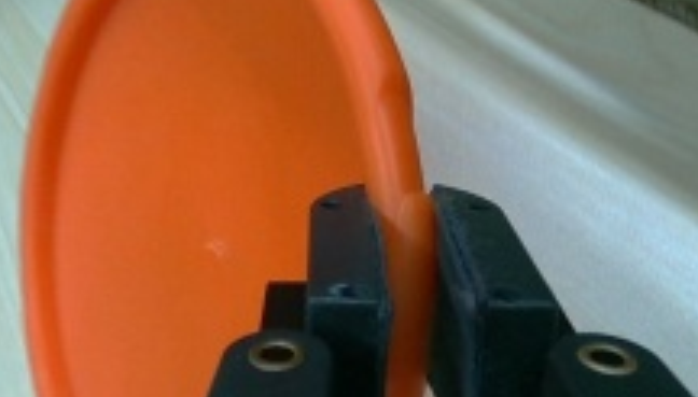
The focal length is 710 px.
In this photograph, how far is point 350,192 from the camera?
98 mm

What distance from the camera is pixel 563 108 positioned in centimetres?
19.4

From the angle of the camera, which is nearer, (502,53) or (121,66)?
(121,66)

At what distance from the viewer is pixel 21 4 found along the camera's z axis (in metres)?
0.309

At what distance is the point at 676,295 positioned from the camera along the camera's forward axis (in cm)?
16.0

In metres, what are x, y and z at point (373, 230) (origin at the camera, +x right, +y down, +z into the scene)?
(0.003, 0.004, 0.088)

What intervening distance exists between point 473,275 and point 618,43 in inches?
5.68

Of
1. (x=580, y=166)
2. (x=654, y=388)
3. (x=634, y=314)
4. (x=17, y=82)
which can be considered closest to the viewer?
(x=654, y=388)

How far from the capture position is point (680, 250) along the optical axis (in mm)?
165

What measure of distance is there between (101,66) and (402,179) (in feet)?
0.426

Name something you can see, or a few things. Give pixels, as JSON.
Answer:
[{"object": "plate", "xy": [195, 175]}]

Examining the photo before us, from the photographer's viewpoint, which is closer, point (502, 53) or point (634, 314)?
point (634, 314)

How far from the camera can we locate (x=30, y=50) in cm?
29.0

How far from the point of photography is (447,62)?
0.703 ft

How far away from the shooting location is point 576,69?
0.198 m

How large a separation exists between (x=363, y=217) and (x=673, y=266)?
0.104m

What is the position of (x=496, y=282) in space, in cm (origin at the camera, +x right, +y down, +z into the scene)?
(1.6, 0.9, 7.6)

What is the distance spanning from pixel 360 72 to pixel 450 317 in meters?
0.036
